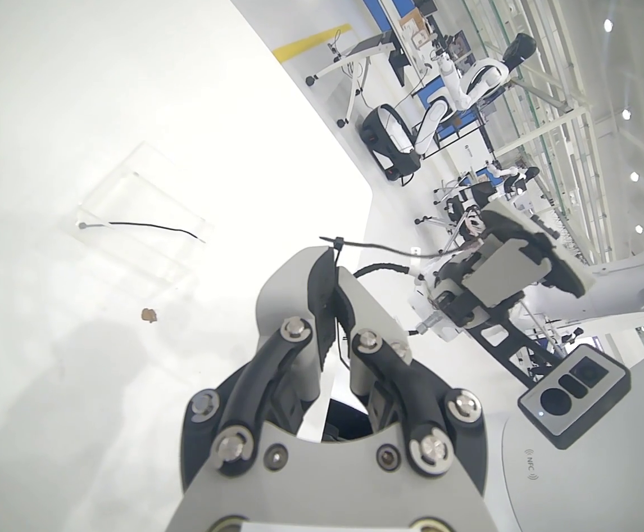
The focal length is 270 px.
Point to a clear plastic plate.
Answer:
(130, 188)

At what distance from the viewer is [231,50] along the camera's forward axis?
0.45 meters

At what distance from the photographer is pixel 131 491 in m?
0.19

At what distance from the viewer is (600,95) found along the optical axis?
3840 millimetres

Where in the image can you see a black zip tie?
[361,247]

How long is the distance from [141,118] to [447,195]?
4.11 meters

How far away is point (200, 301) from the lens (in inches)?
11.03

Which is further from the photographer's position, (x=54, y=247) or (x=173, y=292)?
(x=173, y=292)

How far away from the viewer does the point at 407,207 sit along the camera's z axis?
2.97 metres

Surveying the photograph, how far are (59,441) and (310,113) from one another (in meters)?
0.64

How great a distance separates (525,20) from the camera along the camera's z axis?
395.0 centimetres

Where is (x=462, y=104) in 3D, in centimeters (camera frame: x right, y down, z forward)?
(104.5, -120.6, 192.0)

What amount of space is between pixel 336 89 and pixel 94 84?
2.71 metres

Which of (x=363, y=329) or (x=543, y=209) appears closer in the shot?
(x=363, y=329)

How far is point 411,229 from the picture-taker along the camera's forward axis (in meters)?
2.90

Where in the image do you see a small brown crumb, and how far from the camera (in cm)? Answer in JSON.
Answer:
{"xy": [149, 314], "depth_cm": 24.0}

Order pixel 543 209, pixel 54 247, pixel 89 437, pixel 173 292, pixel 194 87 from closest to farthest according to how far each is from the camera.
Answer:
pixel 89 437 → pixel 54 247 → pixel 173 292 → pixel 194 87 → pixel 543 209

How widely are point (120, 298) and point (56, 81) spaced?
215 millimetres

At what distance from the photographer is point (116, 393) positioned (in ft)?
0.67

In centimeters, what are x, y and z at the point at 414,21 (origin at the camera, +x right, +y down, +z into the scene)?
(63.4, -169.6, 175.9)
